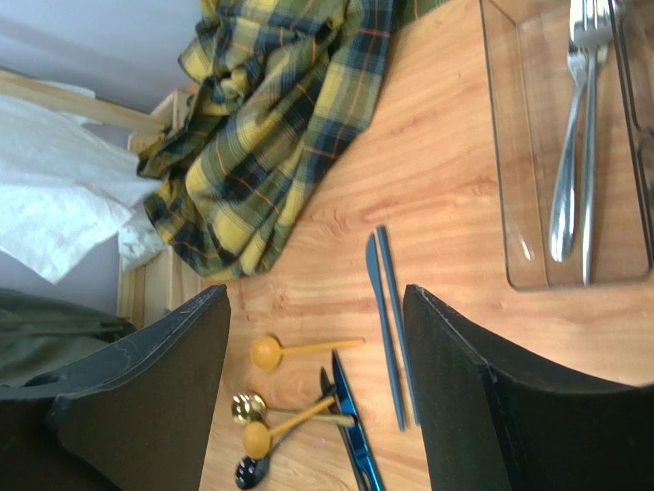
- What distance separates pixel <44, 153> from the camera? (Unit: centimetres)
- Pixel <44, 153> sits about 66.0 cm away.
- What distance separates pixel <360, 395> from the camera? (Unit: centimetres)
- Pixel <360, 395> sits about 44.1 cm away.
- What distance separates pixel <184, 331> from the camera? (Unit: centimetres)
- Pixel <184, 331> sits about 10.1 cm away.
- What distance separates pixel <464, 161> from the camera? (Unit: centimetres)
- Pixel <464, 161> sits about 38.9 cm away.
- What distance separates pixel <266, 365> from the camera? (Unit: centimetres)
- Pixel <266, 365> sits about 54.2 cm away.
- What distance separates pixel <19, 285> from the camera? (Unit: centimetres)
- Pixel <19, 285> sits about 74.7 cm away.
